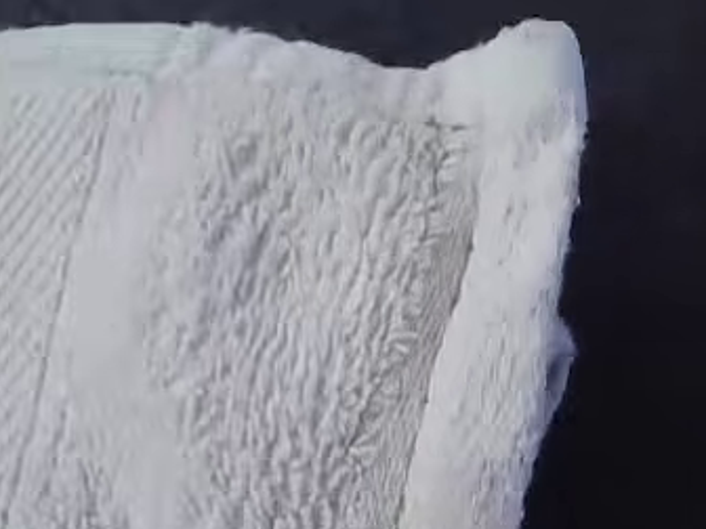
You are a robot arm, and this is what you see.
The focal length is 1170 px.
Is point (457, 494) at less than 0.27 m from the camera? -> yes
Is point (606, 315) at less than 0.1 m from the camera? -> no
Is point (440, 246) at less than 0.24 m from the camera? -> yes
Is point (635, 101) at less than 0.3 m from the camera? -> yes
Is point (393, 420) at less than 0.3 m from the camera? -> yes
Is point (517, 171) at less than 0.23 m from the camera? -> yes
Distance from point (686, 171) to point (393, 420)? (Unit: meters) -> 0.059
